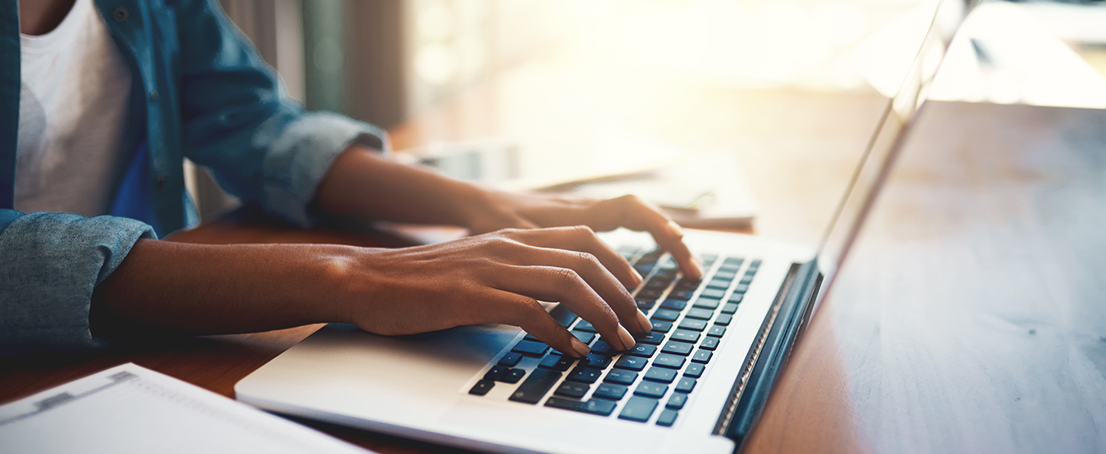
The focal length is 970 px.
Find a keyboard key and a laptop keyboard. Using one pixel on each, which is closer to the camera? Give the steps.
Keyboard key: pixel (584, 405), depth ≈ 47.4 cm
Laptop keyboard: pixel (650, 356), depth ≈ 52.7 cm
Compare the depths: 47.4 < 52.7
Answer: keyboard key
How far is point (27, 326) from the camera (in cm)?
52.8
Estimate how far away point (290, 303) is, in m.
0.557
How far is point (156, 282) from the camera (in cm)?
55.2
